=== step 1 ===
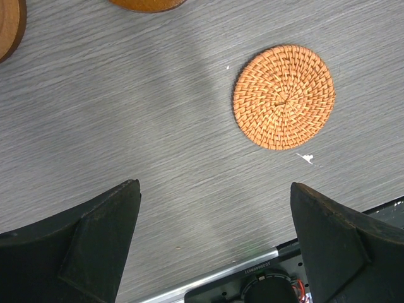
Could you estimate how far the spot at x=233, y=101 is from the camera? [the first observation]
Estimated at 25.4cm.

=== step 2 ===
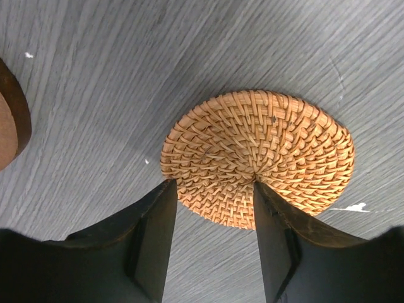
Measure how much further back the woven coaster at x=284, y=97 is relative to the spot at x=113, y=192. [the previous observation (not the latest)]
The woven coaster at x=284, y=97 sits 12.8cm further back.

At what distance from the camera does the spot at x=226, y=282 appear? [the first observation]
Maybe 33.1cm.

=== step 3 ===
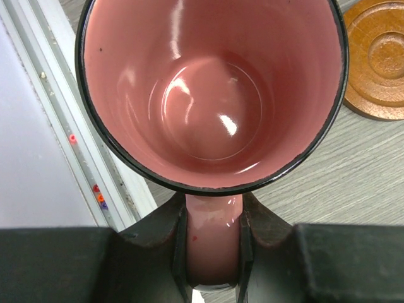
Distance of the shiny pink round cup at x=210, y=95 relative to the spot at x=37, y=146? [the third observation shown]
Straight line: 20.1cm.

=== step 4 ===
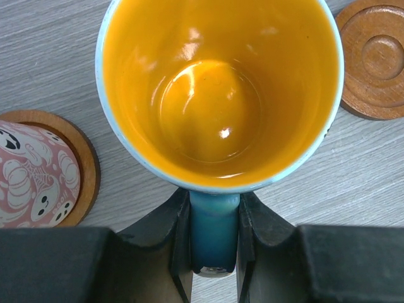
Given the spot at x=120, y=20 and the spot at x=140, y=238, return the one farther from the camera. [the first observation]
The more distant is the spot at x=140, y=238.

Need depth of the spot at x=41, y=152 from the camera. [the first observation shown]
About 25.7cm.

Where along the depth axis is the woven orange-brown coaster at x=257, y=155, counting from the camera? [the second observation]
13.2cm or so.

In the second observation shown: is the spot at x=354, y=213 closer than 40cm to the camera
yes

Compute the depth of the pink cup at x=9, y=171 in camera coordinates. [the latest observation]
Somewhere near 14.5cm.

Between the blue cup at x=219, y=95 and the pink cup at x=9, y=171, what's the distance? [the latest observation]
About 11.6cm.

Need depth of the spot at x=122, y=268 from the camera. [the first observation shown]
Roughly 12.6cm from the viewpoint.

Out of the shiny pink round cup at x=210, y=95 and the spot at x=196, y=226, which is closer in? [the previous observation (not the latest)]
It looks like the spot at x=196, y=226 is nearer.

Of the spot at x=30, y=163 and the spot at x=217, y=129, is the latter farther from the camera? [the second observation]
no

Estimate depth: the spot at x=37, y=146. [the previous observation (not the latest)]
Close to 25.9cm.

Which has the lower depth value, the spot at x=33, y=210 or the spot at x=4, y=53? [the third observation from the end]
The spot at x=4, y=53 is the nearer one.

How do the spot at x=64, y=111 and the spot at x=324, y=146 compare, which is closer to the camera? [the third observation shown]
The spot at x=324, y=146 is closer.

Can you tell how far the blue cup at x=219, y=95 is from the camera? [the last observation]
Somewhere near 14.5cm.

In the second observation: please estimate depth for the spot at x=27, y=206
Roughly 19.8cm from the viewpoint.

